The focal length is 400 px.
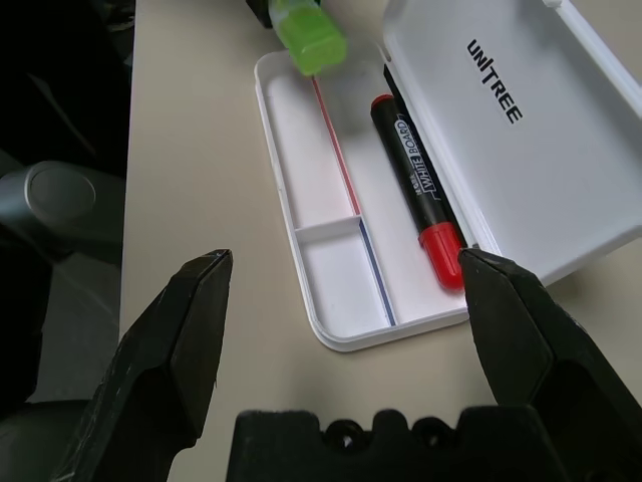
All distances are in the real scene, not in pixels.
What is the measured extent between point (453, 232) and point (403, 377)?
0.243 feet

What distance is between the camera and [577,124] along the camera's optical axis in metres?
0.14

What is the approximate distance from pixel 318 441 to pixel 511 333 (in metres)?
0.06

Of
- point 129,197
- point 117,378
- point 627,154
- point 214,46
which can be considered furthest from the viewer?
point 214,46

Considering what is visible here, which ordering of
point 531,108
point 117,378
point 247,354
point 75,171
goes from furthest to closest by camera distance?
1. point 75,171
2. point 247,354
3. point 531,108
4. point 117,378

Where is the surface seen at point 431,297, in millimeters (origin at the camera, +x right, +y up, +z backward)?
(58, -28, -195)

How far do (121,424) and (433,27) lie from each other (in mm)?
240

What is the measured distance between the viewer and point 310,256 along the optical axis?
0.21 meters

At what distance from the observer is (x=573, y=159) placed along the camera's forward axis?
14.4 centimetres

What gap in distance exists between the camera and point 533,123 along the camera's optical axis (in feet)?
0.53

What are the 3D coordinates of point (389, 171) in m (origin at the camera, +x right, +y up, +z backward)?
(0.043, 0.040, -0.229)

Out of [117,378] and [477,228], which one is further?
[477,228]

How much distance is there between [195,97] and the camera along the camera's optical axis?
0.27 metres

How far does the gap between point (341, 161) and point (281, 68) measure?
9.0 cm

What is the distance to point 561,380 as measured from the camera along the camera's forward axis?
0.08 meters

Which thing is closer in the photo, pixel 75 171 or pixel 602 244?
pixel 602 244

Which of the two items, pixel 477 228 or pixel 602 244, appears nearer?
pixel 602 244

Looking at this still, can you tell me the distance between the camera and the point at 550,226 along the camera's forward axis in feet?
0.50

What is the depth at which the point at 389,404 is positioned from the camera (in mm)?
179

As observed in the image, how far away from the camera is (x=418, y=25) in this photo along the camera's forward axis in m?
0.23

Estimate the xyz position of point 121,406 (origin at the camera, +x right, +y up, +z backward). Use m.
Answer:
(-0.033, -0.028, -0.068)

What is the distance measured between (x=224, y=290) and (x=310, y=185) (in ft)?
0.41

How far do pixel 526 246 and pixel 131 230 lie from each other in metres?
0.20
